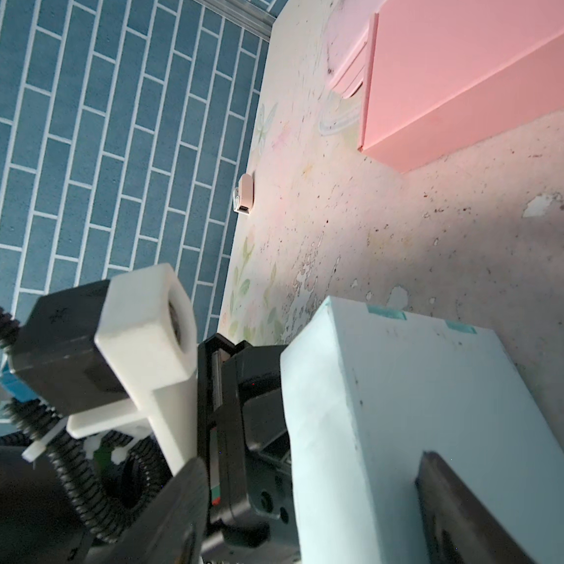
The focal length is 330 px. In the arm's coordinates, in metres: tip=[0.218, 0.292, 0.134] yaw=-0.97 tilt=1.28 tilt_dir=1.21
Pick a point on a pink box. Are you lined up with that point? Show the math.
Pink box: pixel (490, 48)
Spot straight below the gripper: (545, 462)
Offset right in the picture ≈ 0.050 m, after correcting for the viewing angle (in raw pixels, the point is left of the landing spot)
Offset up in the picture ≈ 0.162 m
Picture right, in the arm's axes = (cos(yaw), sin(yaw)) = (cos(-0.97), sin(-0.97)) = (0.565, -0.825)
Picture up, in the arm's axes = (-sin(yaw), cos(yaw)) = (0.825, 0.565)
Move = offset right · picture right + offset up · picture up = 0.050 · (0.565, -0.825) + 0.162 · (0.825, 0.565) = (0.162, 0.050) m
Goal = tip + move = (0.218, 0.292) + (0.162, 0.050) = (0.380, 0.342) m
Length of the move = √(0.162² + 0.050²) = 0.170 m
Lined up (within 0.02 m)? 0.170 ≥ 0.02, so no
